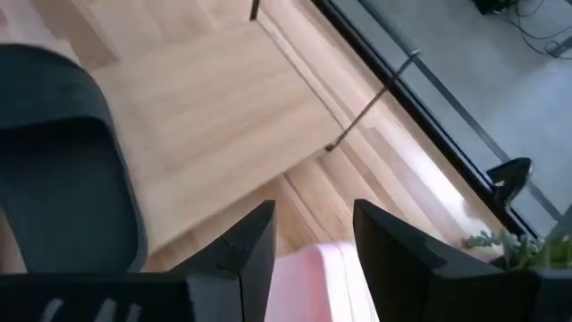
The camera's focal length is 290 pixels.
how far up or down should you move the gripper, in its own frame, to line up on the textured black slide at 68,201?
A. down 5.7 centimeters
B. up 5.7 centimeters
A

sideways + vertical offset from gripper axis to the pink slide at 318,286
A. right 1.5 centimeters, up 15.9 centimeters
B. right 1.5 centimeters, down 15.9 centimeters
B

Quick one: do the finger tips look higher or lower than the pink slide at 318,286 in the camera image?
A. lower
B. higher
B

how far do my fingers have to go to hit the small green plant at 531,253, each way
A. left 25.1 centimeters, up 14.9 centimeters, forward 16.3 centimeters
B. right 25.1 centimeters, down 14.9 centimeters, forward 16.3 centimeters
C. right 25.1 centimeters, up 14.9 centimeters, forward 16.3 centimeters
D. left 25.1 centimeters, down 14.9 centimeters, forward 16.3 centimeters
B

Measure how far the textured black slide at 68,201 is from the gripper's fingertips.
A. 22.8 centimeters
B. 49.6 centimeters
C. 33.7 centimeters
A

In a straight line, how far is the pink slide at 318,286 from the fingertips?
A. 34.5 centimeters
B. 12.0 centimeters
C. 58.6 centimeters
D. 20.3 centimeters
D

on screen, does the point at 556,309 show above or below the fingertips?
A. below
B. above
A

